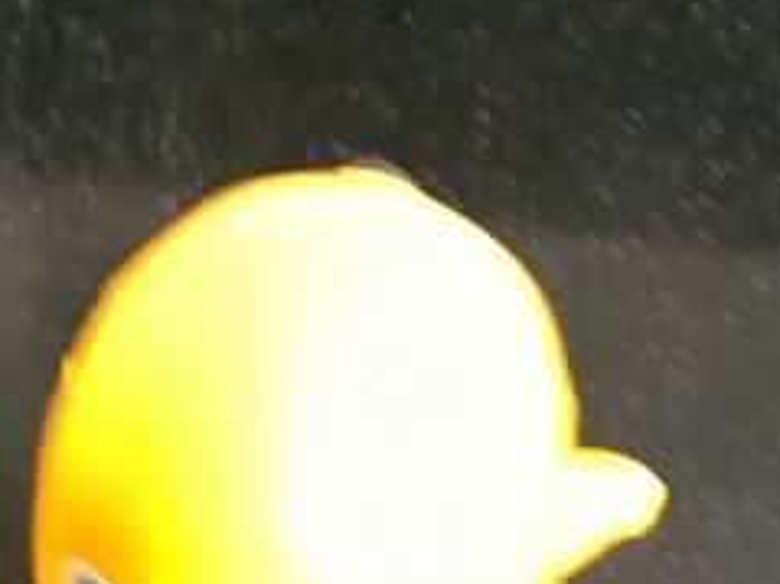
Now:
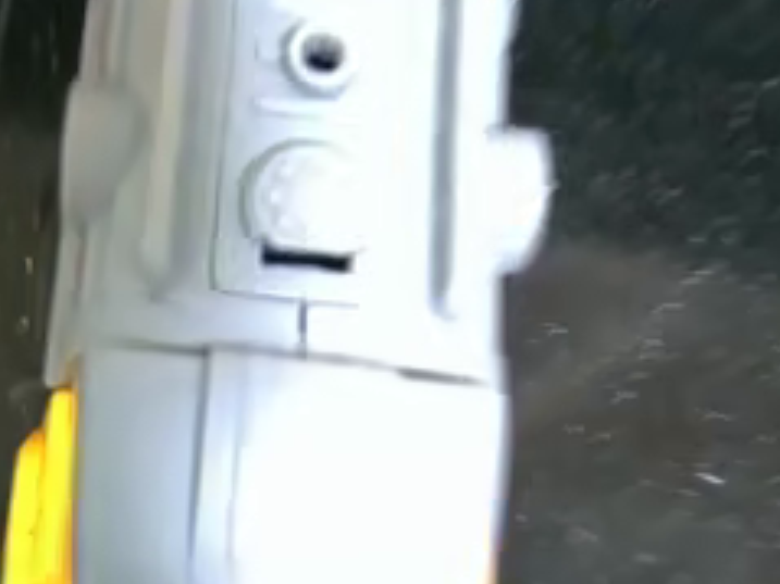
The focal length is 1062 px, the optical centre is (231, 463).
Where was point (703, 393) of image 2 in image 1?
out of view
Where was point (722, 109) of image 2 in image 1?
out of view
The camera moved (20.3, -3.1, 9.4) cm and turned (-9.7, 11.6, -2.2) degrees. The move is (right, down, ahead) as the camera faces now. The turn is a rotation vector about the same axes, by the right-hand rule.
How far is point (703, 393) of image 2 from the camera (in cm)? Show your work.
Same point in image 1: out of view, so can't triangulate
Depth ≈ 18.3 cm
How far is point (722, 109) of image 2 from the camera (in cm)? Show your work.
Same point in image 1: out of view, so can't triangulate
Depth ≈ 19.6 cm
